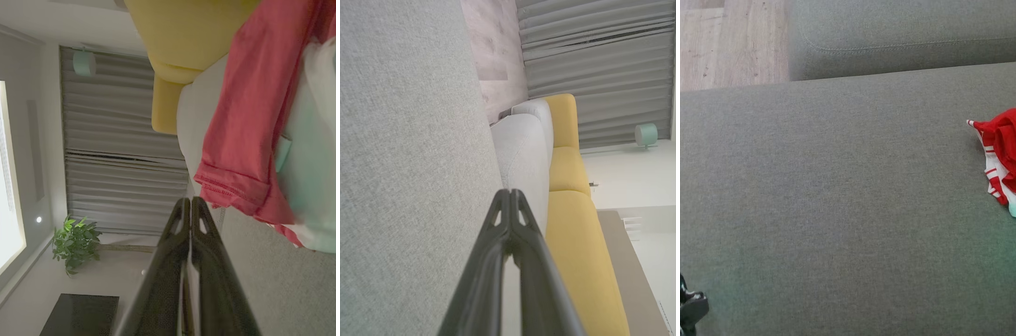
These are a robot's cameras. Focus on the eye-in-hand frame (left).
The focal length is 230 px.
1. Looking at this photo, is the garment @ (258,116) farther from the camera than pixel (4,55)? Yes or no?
No.
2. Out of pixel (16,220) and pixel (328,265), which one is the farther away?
Pixel (16,220).
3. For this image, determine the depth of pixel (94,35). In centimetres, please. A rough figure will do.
249 cm.
